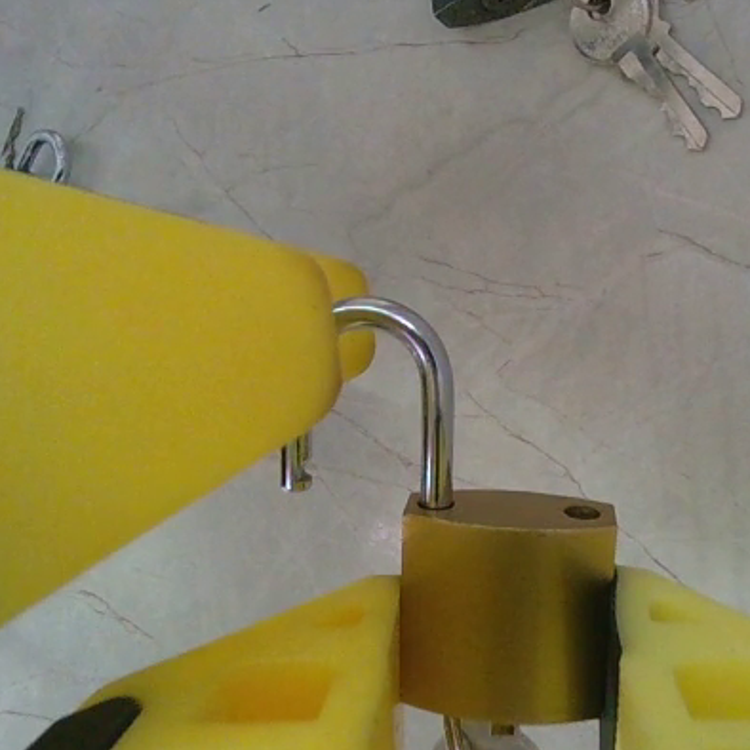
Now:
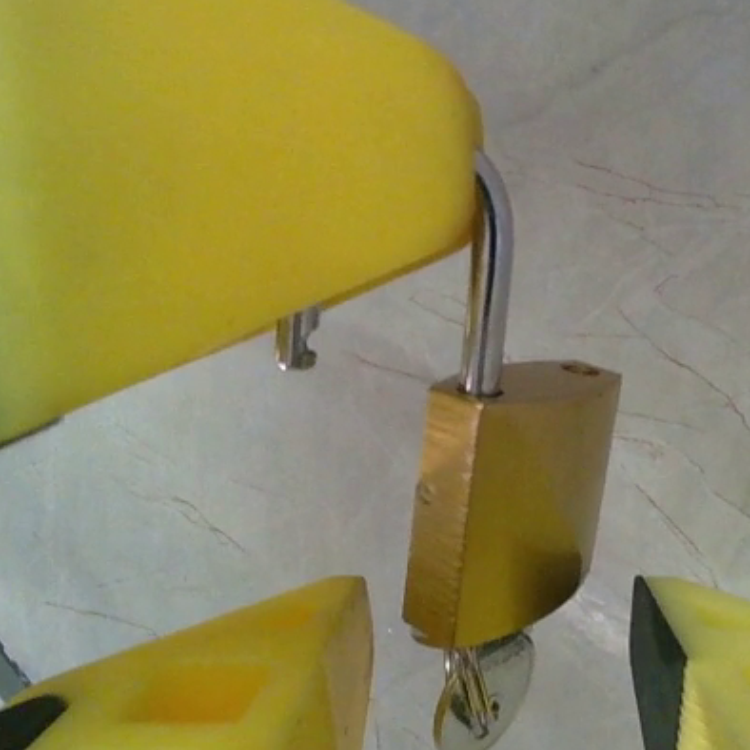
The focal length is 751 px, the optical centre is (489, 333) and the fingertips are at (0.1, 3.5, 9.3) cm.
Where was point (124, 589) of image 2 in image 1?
[38, 684]
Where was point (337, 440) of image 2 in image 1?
[230, 524]
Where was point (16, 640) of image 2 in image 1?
out of view
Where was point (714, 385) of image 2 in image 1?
[553, 457]
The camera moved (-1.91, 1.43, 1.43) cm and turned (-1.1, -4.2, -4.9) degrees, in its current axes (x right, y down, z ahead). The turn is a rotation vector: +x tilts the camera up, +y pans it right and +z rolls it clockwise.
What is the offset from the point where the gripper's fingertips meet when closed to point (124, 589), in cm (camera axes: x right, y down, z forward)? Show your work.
Match in image 1: (38, 684)
Lens distortion: small
Corrected for the turn = (38, 684) rotated by (1.1, 4.2, 4.9) degrees = (87, 617)
Shift in x = 87 - 124 = -37 px
Pixels from centre = 87 - 489 = -402 px
Depth = (focal length × move right - pixels from centre × move ahead) / shift = (751 × (-1.91) - (-402) × 1.43) / (-37) = (-1434.41 - (-574.86)) / (-37) = -859.55 / (-37) = 23.2 cm
Right of the camera ≈ -11.4 cm
Down from the camera ≈ 7.9 cm
From the fingertips = (right, down, depth) - fingertips = (-11.4, 7.9, 23.2) - (0.1, 3.5, 9.3) = (-11.5, 4.4, 13.9) cm
Between the fingers? no
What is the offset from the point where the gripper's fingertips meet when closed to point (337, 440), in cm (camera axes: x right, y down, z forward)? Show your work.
Match in image 1: (230, 524)
Lens distortion: small
Corrected for the turn = (230, 524) rotated by (1.1, 4.2, 4.9) degrees = (277, 485)
Shift in x = 277 - 337 = -60 px
Pixels from centre = 277 - 489 = -212 px
Depth = (focal length × move right - pixels from centre × move ahead) / shift = (751 × (-1.91) - (-212) × 1.43) / (-60) = (-1434.41 - (-303.16)) / (-60) = -1131.25 / (-60) = 18.9 cm
Right of the camera = (x - centre x) × depth / focal length = (337 - 489) × 18.9 / 751 = -3.8 cm
Down from the camera = (y - centre y) × depth / focal length = (440 - 333) × 18.9 / 751 = 2.7 cm
From the fingertips = (right, down, depth) - fingertips = (-3.8, 2.7, 18.9) - (0.1, 3.5, 9.3) = (-3.9, -0.8, 9.6) cm
Between the fingers? no
